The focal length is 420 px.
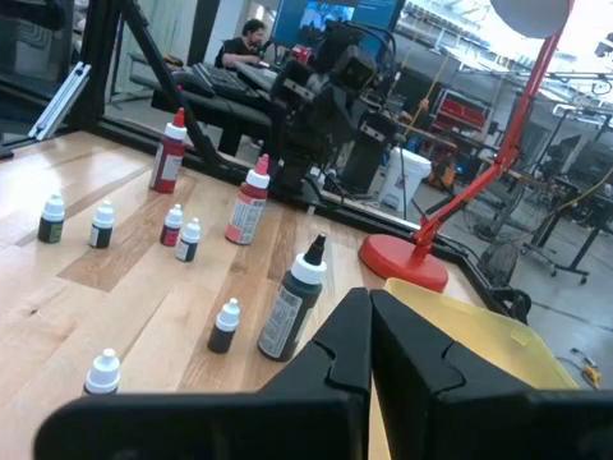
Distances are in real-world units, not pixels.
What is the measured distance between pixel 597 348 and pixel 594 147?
8.083 feet

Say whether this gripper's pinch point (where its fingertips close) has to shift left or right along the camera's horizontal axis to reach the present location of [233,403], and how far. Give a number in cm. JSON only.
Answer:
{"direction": "left", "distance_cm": 2.2}

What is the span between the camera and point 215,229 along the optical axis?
557 millimetres

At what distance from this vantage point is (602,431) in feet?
0.113

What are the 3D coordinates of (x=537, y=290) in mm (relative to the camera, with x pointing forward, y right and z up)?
(3656, 2105, -555)

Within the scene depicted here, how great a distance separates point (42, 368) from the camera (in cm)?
28.1

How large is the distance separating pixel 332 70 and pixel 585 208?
4.974m

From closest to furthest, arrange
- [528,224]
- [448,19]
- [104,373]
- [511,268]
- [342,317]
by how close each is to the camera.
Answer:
[342,317] → [104,373] → [511,268] → [448,19] → [528,224]

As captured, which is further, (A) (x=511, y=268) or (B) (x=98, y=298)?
(A) (x=511, y=268)

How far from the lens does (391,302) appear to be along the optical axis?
0.312ft

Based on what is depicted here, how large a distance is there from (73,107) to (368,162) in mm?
496

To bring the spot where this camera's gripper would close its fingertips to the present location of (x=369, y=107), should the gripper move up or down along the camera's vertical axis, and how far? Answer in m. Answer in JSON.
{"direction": "up", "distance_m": 0.196}

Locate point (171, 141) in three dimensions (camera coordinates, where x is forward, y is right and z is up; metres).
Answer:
(0.576, -0.184, 0.121)

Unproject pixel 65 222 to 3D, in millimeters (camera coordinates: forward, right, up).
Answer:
(447, -253, 7)

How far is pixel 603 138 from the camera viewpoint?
4.317m

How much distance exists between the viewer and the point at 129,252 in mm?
439

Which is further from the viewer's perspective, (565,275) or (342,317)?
(565,275)

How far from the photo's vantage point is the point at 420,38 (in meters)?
4.150

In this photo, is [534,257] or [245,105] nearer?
[245,105]

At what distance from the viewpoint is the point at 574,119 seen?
14.631ft

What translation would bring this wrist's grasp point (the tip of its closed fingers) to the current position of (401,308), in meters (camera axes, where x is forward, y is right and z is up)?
(-0.018, 0.005, 0.002)

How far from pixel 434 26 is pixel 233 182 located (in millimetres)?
4109

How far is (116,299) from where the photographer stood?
366 millimetres

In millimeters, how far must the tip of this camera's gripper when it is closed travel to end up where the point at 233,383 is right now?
250

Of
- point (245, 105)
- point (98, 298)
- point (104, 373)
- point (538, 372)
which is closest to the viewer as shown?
point (104, 373)

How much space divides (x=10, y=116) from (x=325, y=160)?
53.6 cm

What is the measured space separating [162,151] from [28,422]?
15.88 inches
